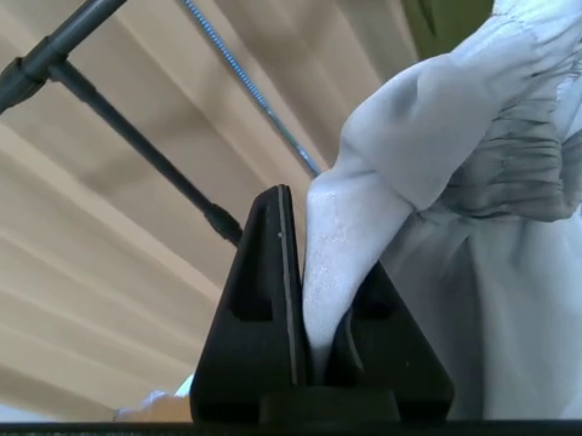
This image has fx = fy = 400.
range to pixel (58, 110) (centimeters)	62.3
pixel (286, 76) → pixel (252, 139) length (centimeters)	13.6
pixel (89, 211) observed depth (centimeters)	79.3
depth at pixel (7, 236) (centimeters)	79.1
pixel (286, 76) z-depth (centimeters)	69.0
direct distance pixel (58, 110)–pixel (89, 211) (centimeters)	23.9
